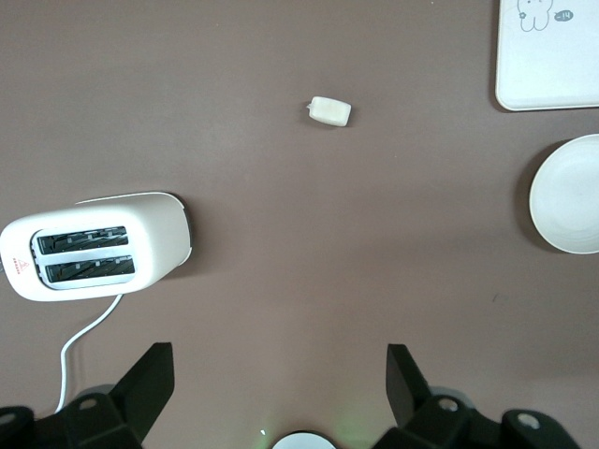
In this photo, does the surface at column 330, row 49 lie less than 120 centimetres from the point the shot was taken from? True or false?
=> True.
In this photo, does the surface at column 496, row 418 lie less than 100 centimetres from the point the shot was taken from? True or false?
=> True.
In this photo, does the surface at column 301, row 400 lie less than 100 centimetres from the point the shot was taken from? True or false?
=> True.
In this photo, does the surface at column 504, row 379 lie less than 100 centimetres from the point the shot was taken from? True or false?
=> True.
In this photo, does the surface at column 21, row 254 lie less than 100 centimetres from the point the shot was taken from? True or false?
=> True.
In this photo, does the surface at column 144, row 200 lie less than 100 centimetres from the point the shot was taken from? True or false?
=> True.
